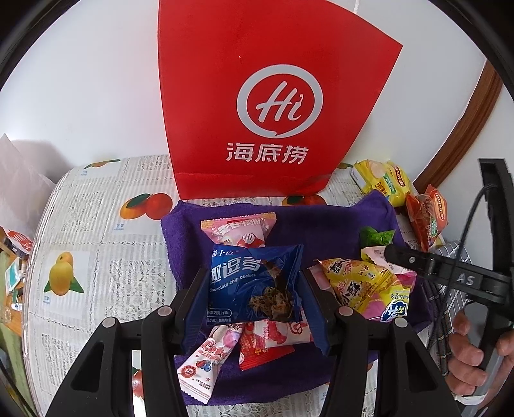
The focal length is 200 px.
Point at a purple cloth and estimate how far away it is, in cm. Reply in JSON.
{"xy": [327, 230], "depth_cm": 26.5}
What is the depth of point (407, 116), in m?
0.289
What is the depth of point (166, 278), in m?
0.204
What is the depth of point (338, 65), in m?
0.121
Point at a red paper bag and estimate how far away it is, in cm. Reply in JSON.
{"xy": [270, 89], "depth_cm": 14.3}
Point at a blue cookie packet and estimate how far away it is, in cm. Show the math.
Location: (252, 281)
Edges: (254, 321), (255, 247)
Apparent span = sqrt((255 - 254)^2 + (321 - 247)^2) = 74 px
Physical span: about 4.5 cm
Distance = focal length * physical span / apparent span = 200 * 4.5 / 74 = 12.2 cm
